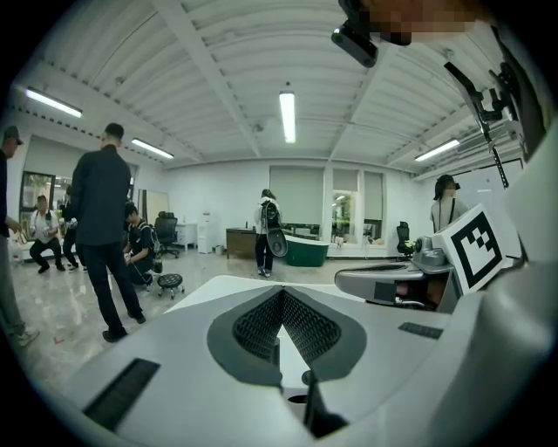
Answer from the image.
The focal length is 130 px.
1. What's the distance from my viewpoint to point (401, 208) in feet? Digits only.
10.5
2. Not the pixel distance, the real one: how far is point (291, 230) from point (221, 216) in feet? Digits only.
6.9
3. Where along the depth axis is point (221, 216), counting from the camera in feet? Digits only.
12.2
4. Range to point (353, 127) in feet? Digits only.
6.8
